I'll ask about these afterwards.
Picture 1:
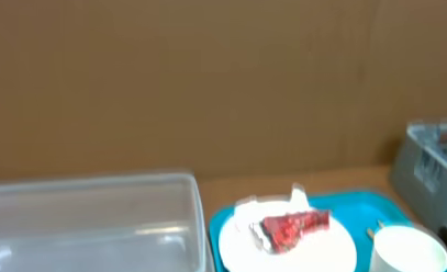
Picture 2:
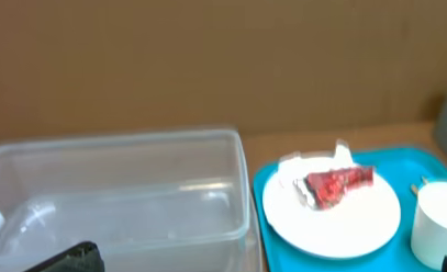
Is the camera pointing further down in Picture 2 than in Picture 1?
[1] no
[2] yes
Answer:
2
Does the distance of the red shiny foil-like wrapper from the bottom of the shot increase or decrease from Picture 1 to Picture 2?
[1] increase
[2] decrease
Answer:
1
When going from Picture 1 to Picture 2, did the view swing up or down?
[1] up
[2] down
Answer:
2
